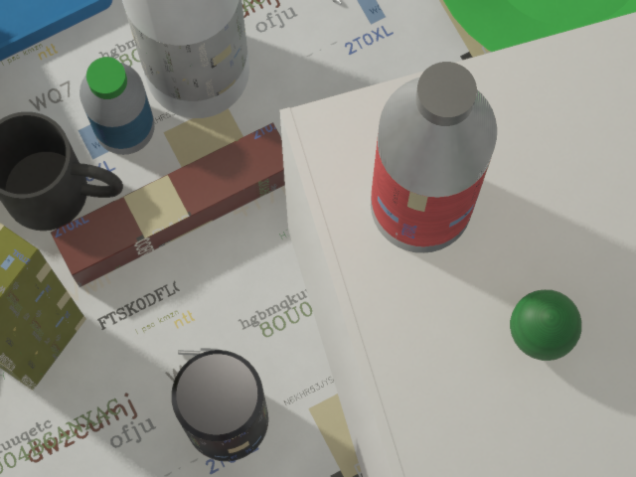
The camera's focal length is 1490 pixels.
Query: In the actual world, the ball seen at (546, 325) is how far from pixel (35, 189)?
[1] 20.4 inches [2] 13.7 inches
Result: 1
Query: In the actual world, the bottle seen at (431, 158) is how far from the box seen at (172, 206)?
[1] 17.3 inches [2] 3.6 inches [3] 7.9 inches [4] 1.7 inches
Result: 1
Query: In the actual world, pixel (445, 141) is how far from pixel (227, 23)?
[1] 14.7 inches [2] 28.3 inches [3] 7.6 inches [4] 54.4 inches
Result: 1
